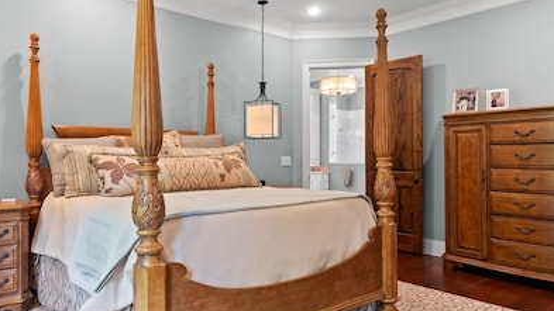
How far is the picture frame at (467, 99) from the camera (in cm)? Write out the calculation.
Edge pixels: (452, 100), (478, 100)
Physical size ≈ 26.8 cm
Size in pixels = 478 − 452 = 26 px
Focal length ≈ 410 px
Depth = focal length × physical size / size in pixels = 410 × 26.8 / 26 = 422.6 cm
